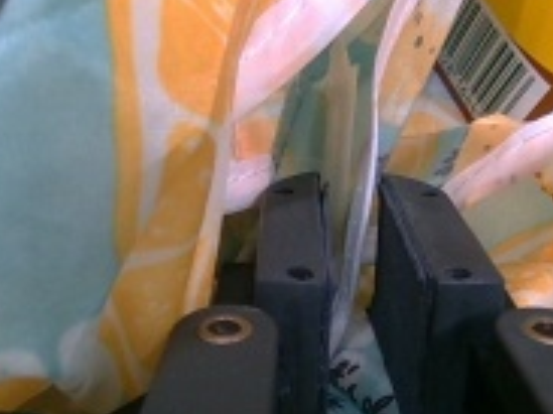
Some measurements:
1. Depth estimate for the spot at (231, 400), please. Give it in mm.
63
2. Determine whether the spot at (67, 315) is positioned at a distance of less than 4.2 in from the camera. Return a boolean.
true
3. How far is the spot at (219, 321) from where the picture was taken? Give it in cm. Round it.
8
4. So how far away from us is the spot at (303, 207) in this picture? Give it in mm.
98
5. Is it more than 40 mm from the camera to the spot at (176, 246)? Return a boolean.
true
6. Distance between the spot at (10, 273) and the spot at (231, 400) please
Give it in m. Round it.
0.03
